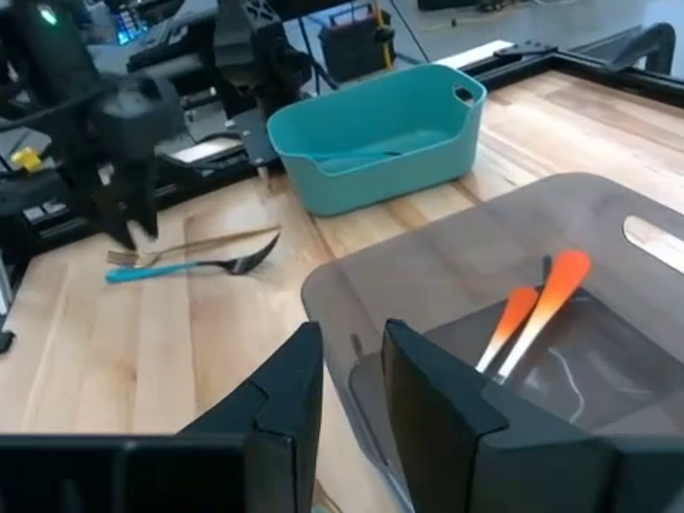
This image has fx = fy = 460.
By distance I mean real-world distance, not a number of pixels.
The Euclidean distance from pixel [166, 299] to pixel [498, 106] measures 18.0 in.
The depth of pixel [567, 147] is 18.9 in.
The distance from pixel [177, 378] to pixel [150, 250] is 8.1 in.
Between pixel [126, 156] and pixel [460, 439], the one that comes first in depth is pixel [460, 439].
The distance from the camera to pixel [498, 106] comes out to 23.3 in.
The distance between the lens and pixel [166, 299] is 16.6 in.
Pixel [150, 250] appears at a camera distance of 19.6 in.
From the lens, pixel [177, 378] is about 13.4 in away.
